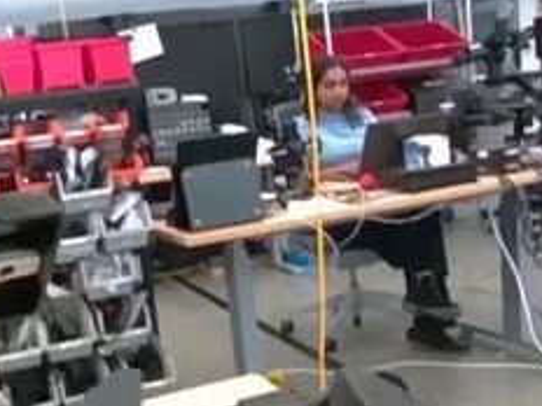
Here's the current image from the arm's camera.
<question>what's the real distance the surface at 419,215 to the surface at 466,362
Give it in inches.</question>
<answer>24.2 inches</answer>
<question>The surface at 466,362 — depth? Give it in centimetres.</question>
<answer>305.4 centimetres</answer>
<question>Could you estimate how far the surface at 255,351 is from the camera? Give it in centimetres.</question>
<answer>264.2 centimetres</answer>
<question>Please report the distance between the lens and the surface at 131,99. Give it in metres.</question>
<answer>2.179 metres</answer>
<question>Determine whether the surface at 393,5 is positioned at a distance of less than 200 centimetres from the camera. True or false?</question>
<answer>False</answer>
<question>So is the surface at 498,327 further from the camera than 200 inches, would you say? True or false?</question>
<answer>False</answer>
